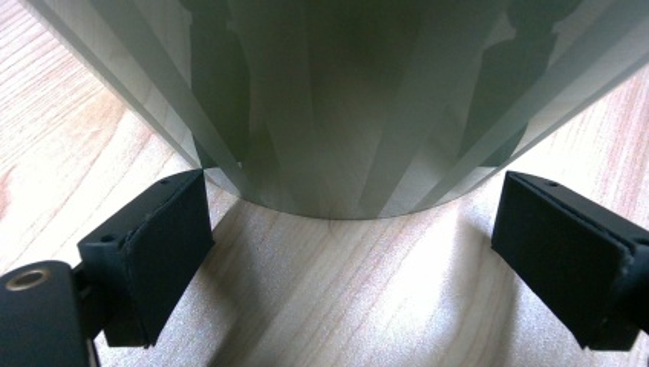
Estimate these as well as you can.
The spot at column 617, row 349 and the spot at column 490, row 193: which one is nearer to the camera? Reply in plain English.
Looks like the spot at column 617, row 349.
The spot at column 565, row 314 and the spot at column 32, row 240: which one is nearer to the camera? Reply in plain English.
Looks like the spot at column 565, row 314.
Estimate depth: the spot at column 596, row 198. [mm] Reply in plain English.
Estimated at 105 millimeters.
Let me know whether the spot at column 536, row 172 is farther from the camera than 200 millimeters. Return a boolean.
False
Report the depth value at the spot at column 112, row 165. [mm] Reply in plain English.
That's 110 millimeters.
distance from the spot at column 112, row 165 to the spot at column 617, row 349, in mm? Reply in plain English.
~140 millimeters
